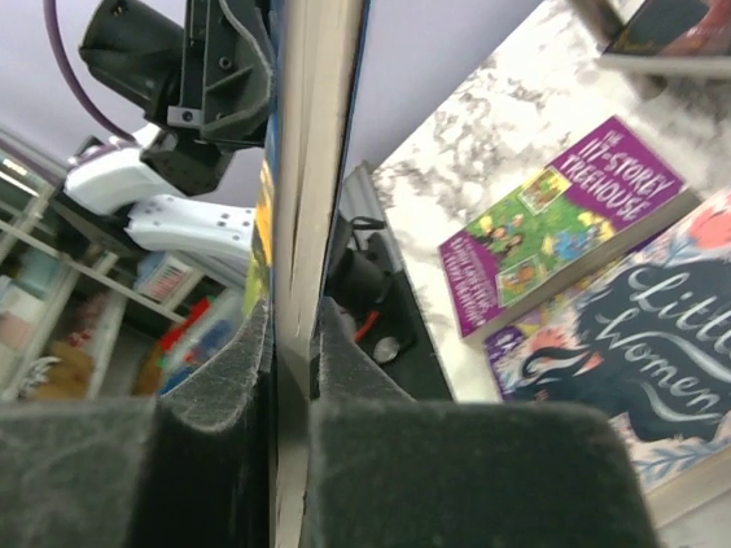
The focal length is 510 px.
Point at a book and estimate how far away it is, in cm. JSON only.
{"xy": [605, 194], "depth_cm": 39.0}
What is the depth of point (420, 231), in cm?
60.4
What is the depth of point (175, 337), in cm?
274.2
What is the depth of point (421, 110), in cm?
77.6
